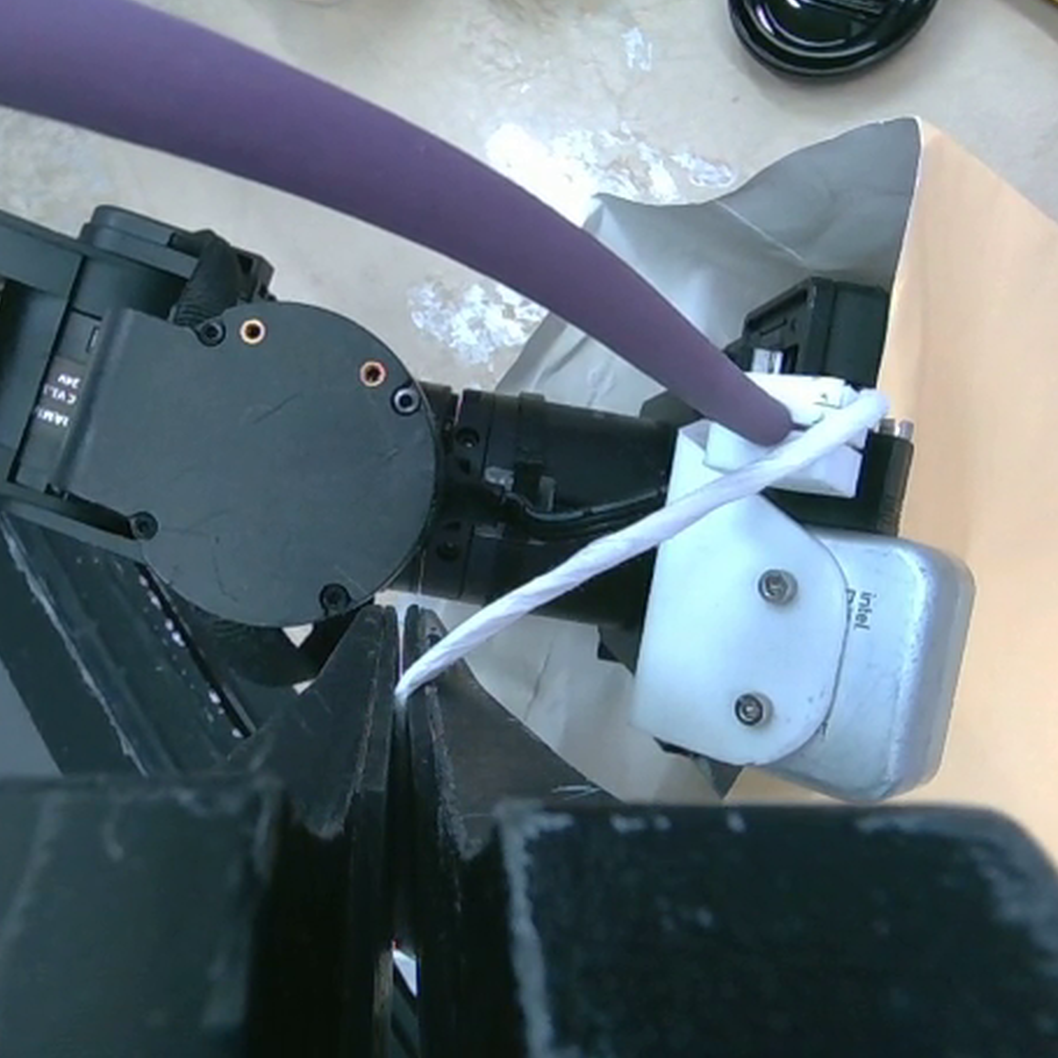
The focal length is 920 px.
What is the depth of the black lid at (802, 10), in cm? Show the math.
True size ≈ 8.0 cm
Edge pixels: (731, 10), (928, 10)
Size in the image = 928 − 731 = 197 px
Depth = focal length × true size / size in the image = 920 × 8.0 / 197 = 37.4 cm
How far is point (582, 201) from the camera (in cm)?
45.8
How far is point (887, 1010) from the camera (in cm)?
2.9
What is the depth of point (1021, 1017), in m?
0.029
